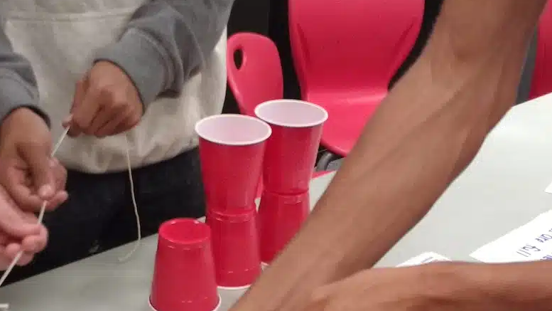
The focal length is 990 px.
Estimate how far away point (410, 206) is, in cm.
109.0
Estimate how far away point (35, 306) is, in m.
1.187
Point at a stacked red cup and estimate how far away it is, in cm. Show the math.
Position in the image: (233, 192)
Edges: (231, 114), (236, 286)
Size in pixels = sqrt((236 - 231)**2 + (286 - 114)**2) = 172 px
Actual size ~ 20.8 cm
Distance = focal length * actual size / size in pixels = 990 * 20.8 / 172 = 119.7 cm
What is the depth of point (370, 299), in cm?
89.7
